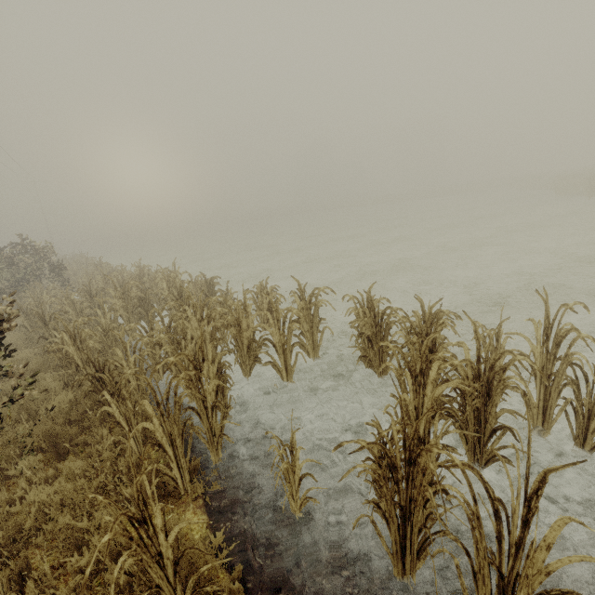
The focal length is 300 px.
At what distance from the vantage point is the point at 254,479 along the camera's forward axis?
3.87 m

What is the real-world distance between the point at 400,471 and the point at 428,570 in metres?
1.14

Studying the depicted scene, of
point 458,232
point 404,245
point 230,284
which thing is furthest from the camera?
point 458,232

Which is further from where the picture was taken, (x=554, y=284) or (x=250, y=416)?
(x=554, y=284)

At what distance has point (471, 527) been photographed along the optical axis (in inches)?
76.4

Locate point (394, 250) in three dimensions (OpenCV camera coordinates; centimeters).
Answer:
(555, -268, 1698)

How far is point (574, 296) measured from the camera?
8039 mm

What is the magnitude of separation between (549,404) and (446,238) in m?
16.5

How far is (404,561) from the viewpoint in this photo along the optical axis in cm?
259

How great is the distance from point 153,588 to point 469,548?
2806 mm

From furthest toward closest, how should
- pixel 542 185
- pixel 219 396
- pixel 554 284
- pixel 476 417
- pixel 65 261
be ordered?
1. pixel 542 185
2. pixel 65 261
3. pixel 554 284
4. pixel 219 396
5. pixel 476 417

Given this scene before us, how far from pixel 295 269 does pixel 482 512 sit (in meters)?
13.6

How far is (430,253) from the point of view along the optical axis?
1509cm

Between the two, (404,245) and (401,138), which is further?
(401,138)

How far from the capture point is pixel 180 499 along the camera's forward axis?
3.66 m

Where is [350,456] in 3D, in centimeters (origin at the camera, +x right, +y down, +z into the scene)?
(73, 218, 407)

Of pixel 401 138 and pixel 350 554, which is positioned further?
pixel 401 138

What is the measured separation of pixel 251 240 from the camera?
33875 mm

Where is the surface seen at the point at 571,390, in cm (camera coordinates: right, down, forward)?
(436, 147, 474)

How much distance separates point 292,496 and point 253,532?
0.54 m

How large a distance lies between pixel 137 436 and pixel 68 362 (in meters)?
3.02

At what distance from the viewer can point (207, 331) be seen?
5.75m

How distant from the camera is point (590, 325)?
6480 millimetres
